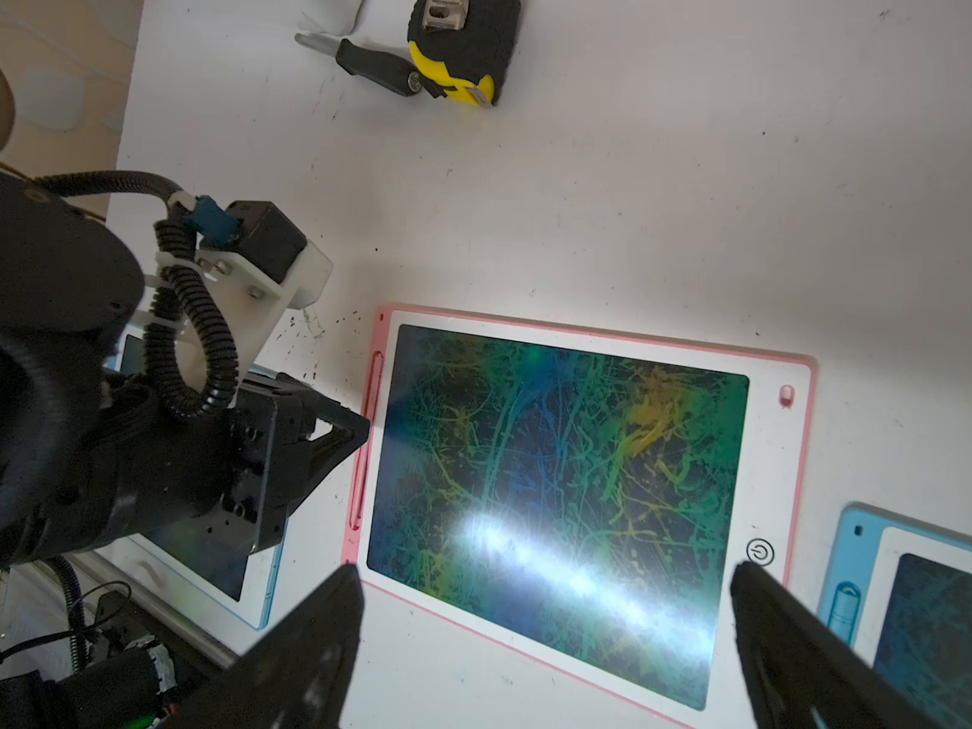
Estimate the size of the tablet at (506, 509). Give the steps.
Real size: about 28.0 cm
Edge pixels: (352, 489), (790, 547)
Size in the image = sqrt((790 - 352)^2 + (547 - 489)^2) = 442 px
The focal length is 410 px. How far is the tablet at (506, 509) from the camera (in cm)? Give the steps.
Distance from the camera = focal length * real size / size in the image = 410 * 28.0 / 442 = 26.0 cm
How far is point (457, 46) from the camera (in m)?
0.256
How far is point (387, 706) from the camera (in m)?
0.282
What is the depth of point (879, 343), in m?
0.199
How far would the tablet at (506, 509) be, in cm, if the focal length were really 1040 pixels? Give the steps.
Distance from the camera = focal length * real size / size in the image = 1040 * 28.0 / 442 = 65.9 cm
